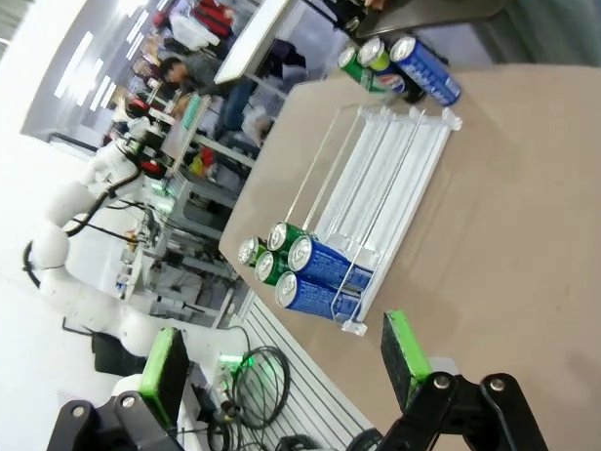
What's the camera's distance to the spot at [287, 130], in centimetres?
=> 101 centimetres
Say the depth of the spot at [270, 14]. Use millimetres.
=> 1830 millimetres
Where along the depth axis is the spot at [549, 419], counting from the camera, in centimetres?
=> 27 centimetres
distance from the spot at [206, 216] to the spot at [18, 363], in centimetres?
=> 246 centimetres
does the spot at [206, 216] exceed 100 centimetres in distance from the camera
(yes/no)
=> Yes
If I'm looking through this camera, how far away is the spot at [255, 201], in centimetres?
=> 102 centimetres
